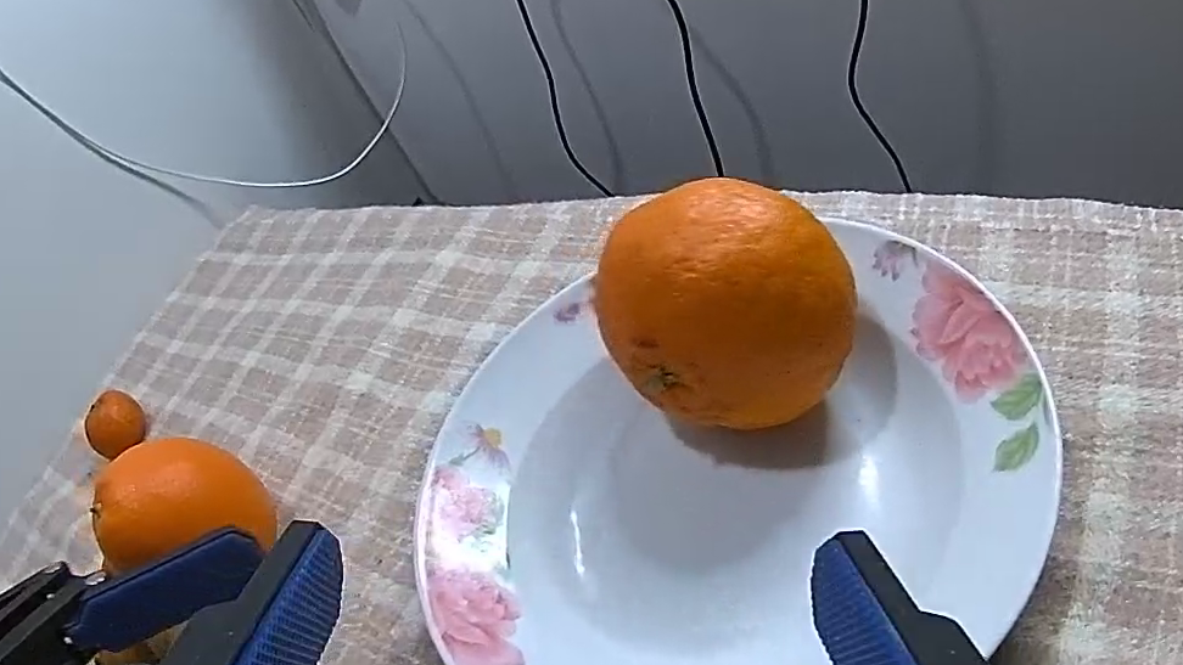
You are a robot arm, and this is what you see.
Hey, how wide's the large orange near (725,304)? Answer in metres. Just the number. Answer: 0.071
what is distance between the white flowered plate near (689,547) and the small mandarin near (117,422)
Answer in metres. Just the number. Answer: 0.331
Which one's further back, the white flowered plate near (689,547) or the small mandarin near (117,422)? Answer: small mandarin
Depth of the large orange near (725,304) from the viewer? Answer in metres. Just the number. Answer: 0.179
